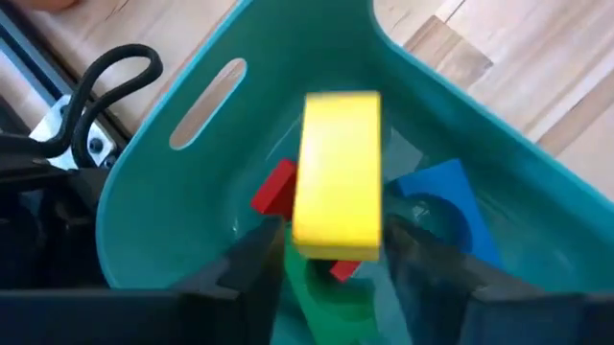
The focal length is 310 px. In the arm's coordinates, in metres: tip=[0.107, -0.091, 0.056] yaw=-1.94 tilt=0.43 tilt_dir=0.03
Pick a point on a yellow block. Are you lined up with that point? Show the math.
Yellow block: at (338, 172)
Spot straight below the gripper: (337, 229)
Offset right in the picture ≈ 0.000 m
Offset up in the picture ≈ 0.019 m
Picture right, in the arm's axes = (cos(yaw), sin(yaw)) = (cos(-1.94), sin(-1.94)) = (-0.361, -0.933)
Picture up, in the arm's axes = (-sin(yaw), cos(yaw)) = (0.933, -0.361)
Move = offset right × picture right + offset up × picture up = 0.000 × (-0.361, -0.933) + 0.019 × (0.933, -0.361) = (0.018, -0.007) m
Goal = tip + move = (0.107, -0.091) + (0.018, -0.007) = (0.125, -0.098) m
Length of the move = √(0.018² + (-0.007)²) = 0.019 m
Lined up (within 0.02 m)? 0.019 < 0.02, so yes
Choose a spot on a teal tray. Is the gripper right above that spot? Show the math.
Teal tray: at (451, 125)
Spot straight below the gripper: (337, 229)
Offset right in the picture ≈ 0.050 m
Offset up in the picture ≈ 0.044 m
Picture right, in the arm's axes = (cos(yaw), sin(yaw)) = (cos(-1.94), sin(-1.94)) = (-0.361, -0.933)
Picture up, in the arm's axes = (-sin(yaw), cos(yaw)) = (0.933, -0.361)
Move = offset right × picture right + offset up × picture up = 0.050 × (-0.361, -0.933) + 0.044 × (0.933, -0.361) = (0.023, -0.063) m
Goal = tip + move = (0.107, -0.091) + (0.023, -0.063) = (0.130, -0.154) m
Length of the move = √(0.023² + (-0.063)²) = 0.067 m
Lined up (within 0.02 m)? 0.067 ≥ 0.02, so no
